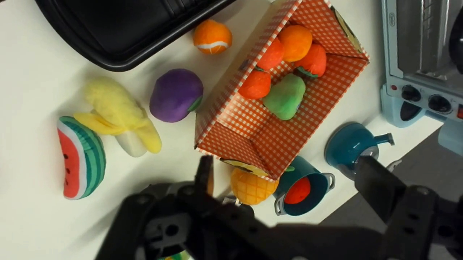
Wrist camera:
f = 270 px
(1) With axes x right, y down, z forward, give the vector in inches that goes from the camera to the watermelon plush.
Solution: (-8.2, 1.6, 14.5)
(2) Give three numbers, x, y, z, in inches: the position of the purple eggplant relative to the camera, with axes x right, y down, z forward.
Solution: (-3.0, -1.9, 14.4)
